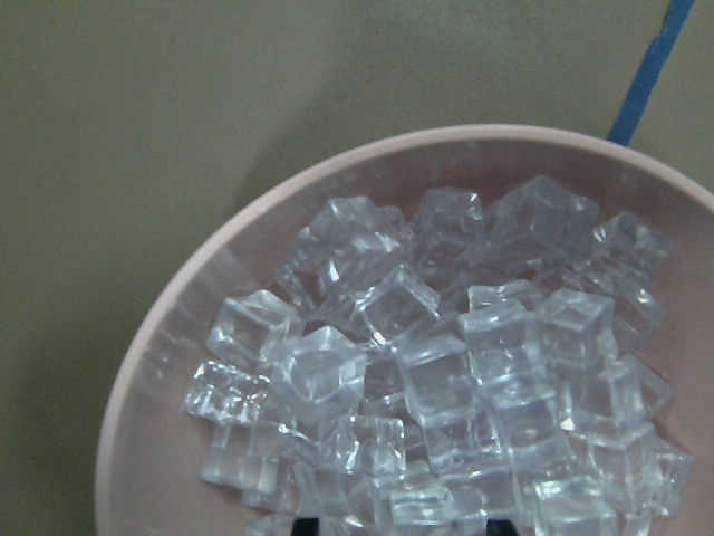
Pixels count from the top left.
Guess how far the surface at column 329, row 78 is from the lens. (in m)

0.215 metres

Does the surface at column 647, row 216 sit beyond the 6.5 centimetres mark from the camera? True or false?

true

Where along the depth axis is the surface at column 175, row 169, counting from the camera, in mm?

217 millimetres

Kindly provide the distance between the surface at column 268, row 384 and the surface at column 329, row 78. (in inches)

5.0 inches

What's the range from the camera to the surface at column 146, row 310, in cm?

22.3 centimetres

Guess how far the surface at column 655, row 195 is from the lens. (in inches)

5.4 inches

